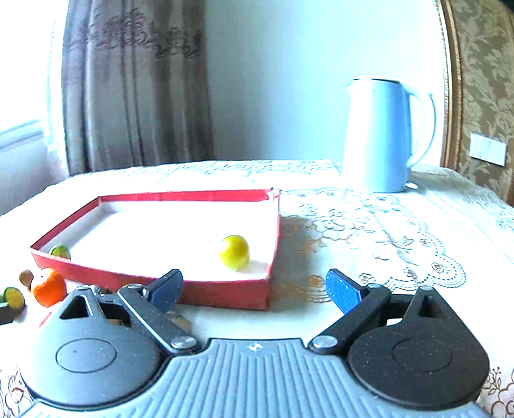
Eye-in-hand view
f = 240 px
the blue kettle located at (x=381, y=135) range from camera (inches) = 15.5
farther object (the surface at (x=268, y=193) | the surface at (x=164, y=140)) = surface at (x=164, y=140)
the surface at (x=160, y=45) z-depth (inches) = 37.9
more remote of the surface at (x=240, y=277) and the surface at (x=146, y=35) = surface at (x=146, y=35)
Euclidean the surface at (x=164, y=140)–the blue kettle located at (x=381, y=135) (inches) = 41.2
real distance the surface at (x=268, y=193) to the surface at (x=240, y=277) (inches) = 5.9
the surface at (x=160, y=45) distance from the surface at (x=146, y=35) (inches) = 7.5
